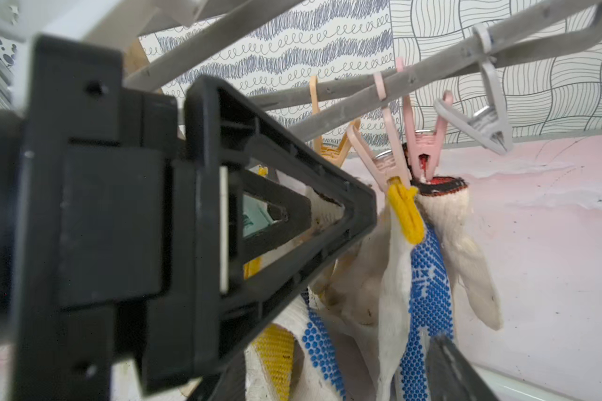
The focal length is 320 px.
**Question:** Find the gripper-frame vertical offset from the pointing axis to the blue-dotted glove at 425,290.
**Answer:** 7.1 cm down

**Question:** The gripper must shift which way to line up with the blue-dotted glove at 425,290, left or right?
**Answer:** right

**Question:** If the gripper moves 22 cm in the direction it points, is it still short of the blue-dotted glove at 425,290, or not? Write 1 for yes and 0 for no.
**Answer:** 0

